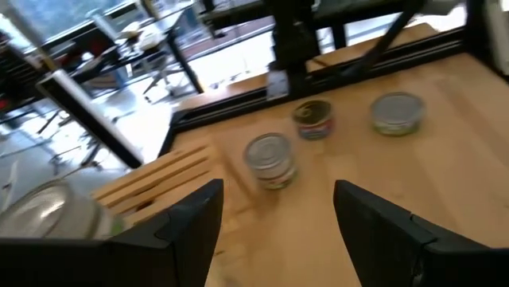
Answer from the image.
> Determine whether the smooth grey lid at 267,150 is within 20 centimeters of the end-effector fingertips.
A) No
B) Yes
A)
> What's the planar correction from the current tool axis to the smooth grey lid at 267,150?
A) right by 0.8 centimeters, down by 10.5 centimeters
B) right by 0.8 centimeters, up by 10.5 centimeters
A)
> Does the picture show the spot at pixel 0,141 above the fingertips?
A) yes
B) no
A)
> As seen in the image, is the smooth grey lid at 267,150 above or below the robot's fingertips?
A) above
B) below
A)
